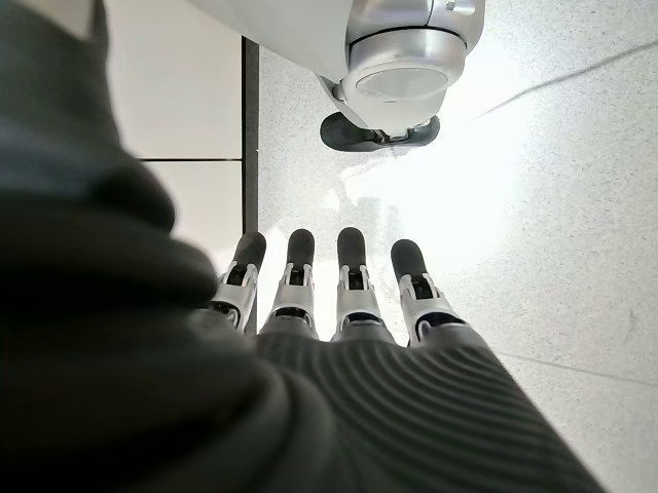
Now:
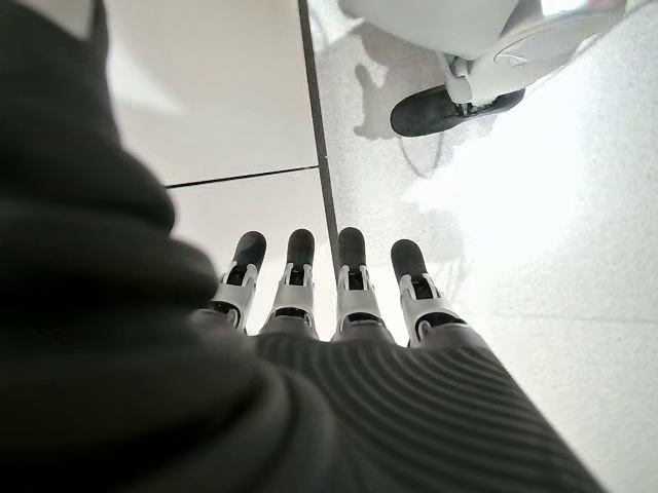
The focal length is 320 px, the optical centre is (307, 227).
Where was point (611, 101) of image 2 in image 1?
[507, 153]
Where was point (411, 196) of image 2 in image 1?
[329, 206]
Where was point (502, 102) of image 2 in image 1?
[416, 137]
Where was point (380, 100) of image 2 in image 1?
[315, 107]
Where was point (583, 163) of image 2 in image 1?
[474, 204]
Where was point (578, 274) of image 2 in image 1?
[454, 300]
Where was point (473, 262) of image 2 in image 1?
[372, 275]
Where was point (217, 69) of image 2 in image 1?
[129, 41]
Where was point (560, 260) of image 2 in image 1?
[442, 285]
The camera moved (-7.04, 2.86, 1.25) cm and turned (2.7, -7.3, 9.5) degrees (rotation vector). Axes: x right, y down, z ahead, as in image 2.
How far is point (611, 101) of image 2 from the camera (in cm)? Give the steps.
In image 1: (507, 153)
Lens distortion: too large to triangulate
Depth by eye ≈ 45.2 cm
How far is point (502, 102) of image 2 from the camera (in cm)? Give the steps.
In image 1: (416, 137)
Lens distortion: too large to triangulate
Depth by eye ≈ 44.8 cm
